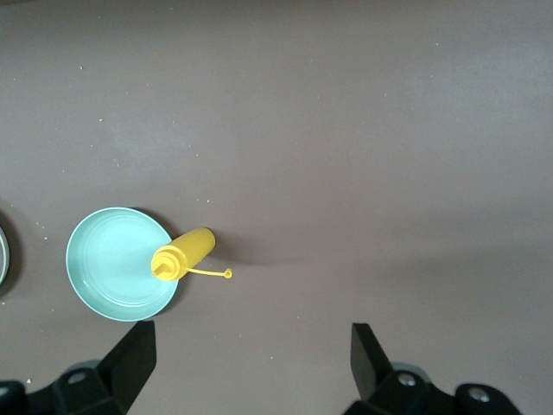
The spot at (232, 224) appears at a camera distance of 22.0 inches.
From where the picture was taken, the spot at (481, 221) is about 20.7 inches away.
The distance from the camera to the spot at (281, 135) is 21.0 inches.
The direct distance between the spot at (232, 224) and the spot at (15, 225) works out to 15.6 inches.
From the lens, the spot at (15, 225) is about 23.3 inches away.
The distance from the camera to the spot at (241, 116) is 21.1 inches.
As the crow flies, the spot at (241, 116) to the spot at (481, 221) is 16.4 inches.
